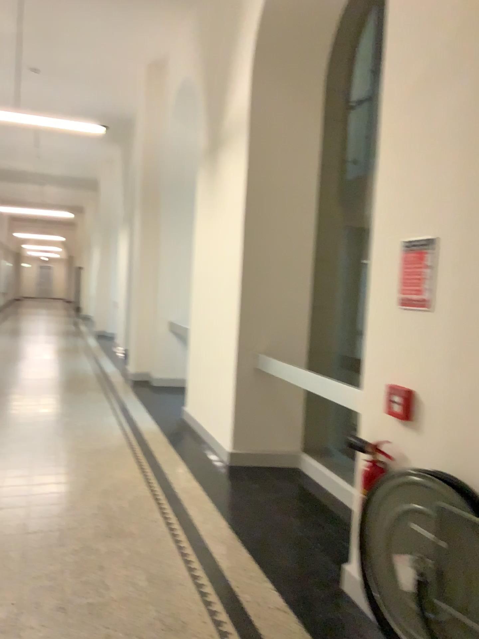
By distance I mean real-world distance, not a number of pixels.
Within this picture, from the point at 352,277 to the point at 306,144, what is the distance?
1.22 metres

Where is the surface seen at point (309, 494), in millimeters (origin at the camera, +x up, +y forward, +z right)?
(-1296, 3926, 505)

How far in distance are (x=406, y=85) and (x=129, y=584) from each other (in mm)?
2705

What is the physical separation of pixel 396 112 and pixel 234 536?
2491 mm

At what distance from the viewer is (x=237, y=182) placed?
4.50 meters

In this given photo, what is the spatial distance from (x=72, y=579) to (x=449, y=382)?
206 cm

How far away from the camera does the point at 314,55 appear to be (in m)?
4.30

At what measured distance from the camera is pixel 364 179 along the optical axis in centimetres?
474

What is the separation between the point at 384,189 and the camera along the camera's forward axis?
99.3 inches

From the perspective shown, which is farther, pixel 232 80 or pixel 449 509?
pixel 232 80

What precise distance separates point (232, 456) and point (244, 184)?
7.53ft

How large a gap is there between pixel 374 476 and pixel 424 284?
869 mm

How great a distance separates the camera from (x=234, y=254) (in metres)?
4.47

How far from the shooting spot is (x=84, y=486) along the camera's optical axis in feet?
12.7

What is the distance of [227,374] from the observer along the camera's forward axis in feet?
15.2

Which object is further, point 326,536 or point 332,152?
point 332,152

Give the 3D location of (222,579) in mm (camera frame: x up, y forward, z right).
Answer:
(-1330, 2721, -94)

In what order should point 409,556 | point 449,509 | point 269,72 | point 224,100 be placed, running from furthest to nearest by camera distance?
1. point 224,100
2. point 269,72
3. point 409,556
4. point 449,509

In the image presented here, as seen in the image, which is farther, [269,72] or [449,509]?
[269,72]

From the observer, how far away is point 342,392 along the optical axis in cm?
320

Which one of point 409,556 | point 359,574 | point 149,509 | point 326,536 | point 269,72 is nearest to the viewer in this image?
point 409,556

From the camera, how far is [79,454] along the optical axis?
4566 millimetres

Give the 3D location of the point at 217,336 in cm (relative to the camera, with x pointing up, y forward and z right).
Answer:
(-18, 494, -22)
